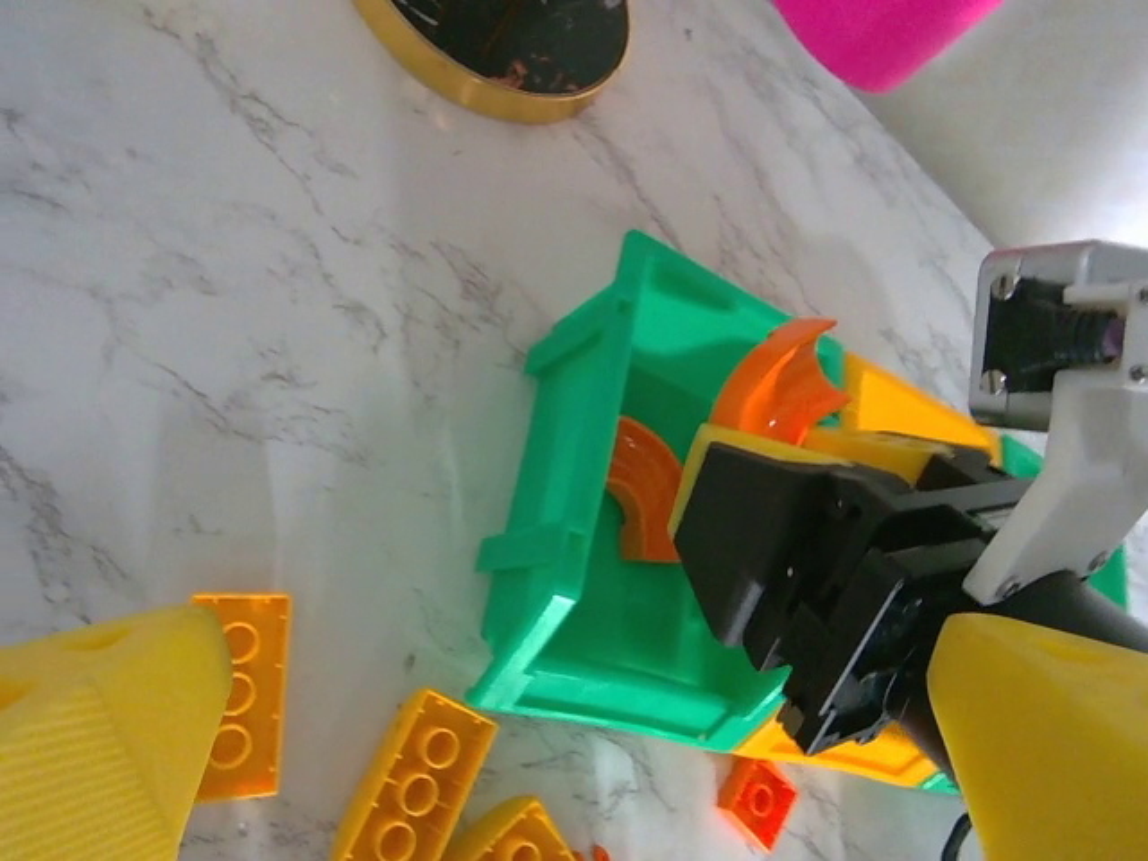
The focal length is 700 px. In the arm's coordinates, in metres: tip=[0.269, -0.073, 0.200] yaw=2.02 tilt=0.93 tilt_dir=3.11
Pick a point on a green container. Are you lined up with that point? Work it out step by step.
Green container: at (600, 637)
Going straight down, the gripper lands at: (299, 627)
Error right in the image ~ 0.125 m
Error up in the image ~ -0.003 m
Image right, in the arm's axes = (cos(yaw), sin(yaw)) = (cos(2.02), sin(2.02)) = (-0.434, 0.901)
Image up, in the arm's axes = (-sin(yaw), cos(yaw)) = (-0.901, -0.434)
Move = error right * image right + error up * image up = 0.125 * (-0.434, 0.901) + (-0.003) * (-0.901, -0.434) = (-0.052, 0.114) m
Target = tip + move = (0.269, -0.073) + (-0.052, 0.114) = (0.217, 0.041) m
Length of the move = sqrt((-0.052)**2 + 0.114**2) = 0.125 m
Lined up (within 0.02 m)? 0.125 >= 0.02, so no
